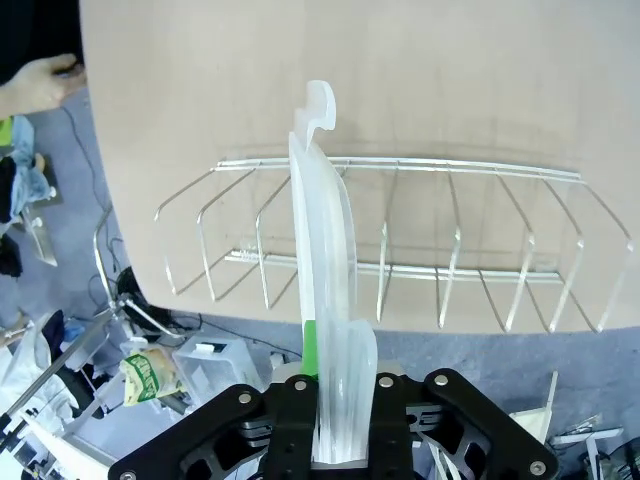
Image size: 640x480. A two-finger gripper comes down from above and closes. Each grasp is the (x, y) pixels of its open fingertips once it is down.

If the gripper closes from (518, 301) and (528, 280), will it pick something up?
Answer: No

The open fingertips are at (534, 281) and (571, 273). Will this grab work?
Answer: No

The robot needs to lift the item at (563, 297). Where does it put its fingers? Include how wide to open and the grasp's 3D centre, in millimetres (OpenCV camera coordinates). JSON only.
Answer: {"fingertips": [[562, 256], [589, 258]], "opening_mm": 29, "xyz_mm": [220, 14, 257]}

